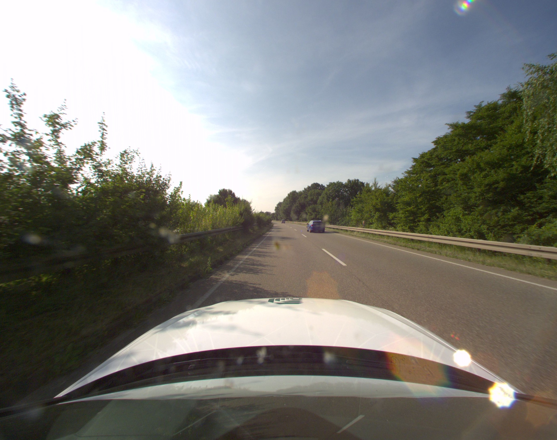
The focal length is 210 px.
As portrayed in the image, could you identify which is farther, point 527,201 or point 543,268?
point 527,201

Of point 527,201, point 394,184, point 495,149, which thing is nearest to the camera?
point 527,201

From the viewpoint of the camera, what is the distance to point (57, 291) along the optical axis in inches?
130

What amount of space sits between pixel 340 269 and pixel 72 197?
6113 mm

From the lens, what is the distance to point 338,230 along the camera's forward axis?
2599 centimetres

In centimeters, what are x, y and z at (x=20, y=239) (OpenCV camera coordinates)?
(-326, 25, 260)

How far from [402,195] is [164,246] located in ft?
56.7

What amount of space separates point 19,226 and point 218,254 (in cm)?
570

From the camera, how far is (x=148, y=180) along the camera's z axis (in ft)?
17.5

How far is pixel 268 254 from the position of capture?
9176mm

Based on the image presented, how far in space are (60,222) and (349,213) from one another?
40386 mm

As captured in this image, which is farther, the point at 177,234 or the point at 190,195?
the point at 190,195

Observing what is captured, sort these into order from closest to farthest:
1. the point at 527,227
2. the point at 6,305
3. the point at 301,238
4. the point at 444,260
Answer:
1. the point at 6,305
2. the point at 444,260
3. the point at 527,227
4. the point at 301,238

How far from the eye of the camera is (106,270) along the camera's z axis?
4065mm

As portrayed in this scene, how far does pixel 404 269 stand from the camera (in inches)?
241

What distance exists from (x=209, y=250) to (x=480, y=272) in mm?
9120

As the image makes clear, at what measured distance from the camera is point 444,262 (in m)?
7.07

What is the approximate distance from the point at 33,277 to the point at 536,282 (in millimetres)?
9572

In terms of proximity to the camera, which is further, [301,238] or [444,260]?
[301,238]

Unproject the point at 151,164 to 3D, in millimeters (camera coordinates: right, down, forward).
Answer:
(-3390, -1388, 5410)

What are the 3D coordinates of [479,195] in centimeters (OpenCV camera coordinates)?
(1055, -123, 1117)

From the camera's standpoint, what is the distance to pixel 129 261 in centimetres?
484

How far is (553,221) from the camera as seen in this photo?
8105 mm
